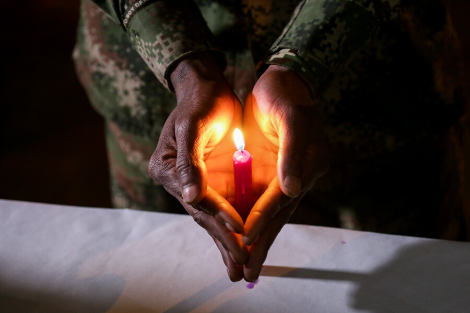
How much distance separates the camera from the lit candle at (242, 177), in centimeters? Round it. approximately 60 cm
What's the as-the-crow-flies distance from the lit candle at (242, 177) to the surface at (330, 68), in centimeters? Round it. approximately 18 cm
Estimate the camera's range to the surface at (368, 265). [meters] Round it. approximately 0.65 m
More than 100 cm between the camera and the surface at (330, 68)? no
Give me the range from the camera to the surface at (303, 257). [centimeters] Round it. approximately 67 cm
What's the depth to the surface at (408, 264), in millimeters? approximately 649 mm
